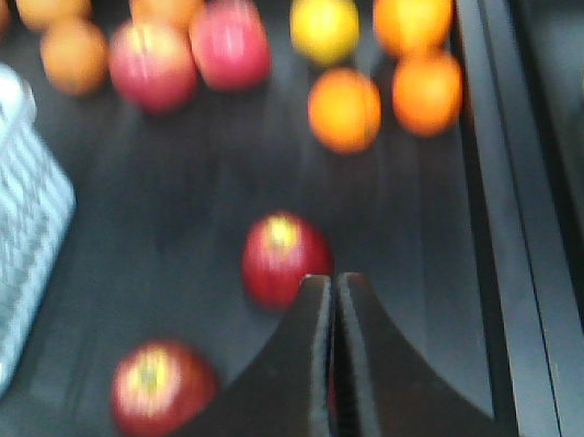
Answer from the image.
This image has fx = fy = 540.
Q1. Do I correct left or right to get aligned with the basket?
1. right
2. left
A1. 2

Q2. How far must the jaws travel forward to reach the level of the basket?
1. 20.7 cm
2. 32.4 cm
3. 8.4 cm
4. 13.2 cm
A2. 2

